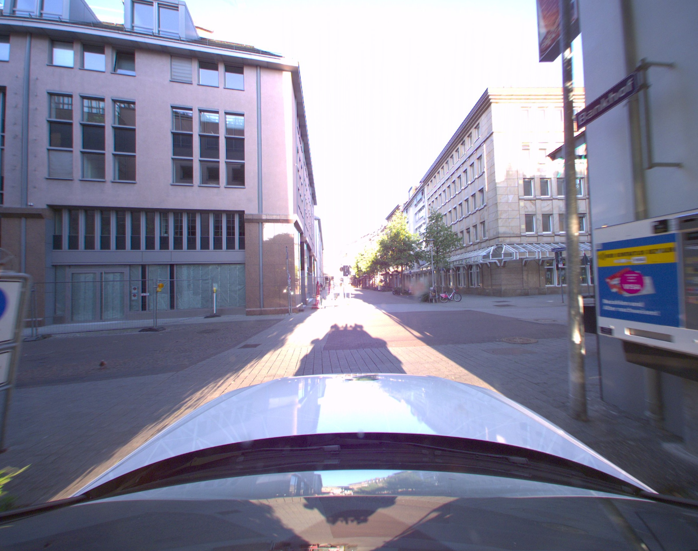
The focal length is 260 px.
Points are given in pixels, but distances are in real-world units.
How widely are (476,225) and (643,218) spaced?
24994 mm

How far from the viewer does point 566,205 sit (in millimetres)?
2768

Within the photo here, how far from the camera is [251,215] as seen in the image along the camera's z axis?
14139 mm

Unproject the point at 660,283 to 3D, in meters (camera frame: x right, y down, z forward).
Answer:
(2.41, 0.08, 2.05)

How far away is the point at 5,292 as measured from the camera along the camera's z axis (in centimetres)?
246

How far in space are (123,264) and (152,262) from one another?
1373mm

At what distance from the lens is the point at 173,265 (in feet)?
44.8

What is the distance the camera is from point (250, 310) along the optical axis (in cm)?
1400

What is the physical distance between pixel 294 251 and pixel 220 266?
407cm

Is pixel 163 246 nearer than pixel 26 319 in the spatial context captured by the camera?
No

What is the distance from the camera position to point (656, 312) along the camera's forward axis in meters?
2.07

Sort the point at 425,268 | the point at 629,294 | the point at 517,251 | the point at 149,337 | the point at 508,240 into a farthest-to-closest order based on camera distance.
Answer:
the point at 425,268
the point at 508,240
the point at 517,251
the point at 149,337
the point at 629,294

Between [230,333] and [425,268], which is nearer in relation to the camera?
[230,333]

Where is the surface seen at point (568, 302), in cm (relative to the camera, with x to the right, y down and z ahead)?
(227, 30, 277)

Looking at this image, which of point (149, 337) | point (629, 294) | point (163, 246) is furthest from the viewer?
point (163, 246)

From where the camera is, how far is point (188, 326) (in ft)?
36.0

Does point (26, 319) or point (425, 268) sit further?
point (425, 268)

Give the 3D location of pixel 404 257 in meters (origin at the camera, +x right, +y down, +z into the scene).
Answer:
(6.54, -2.07, 34.09)

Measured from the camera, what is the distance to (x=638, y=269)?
7.18 feet

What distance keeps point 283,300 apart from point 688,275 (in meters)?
14.2

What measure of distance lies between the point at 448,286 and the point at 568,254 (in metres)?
31.4

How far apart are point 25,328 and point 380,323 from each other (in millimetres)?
8791

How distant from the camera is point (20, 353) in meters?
2.60
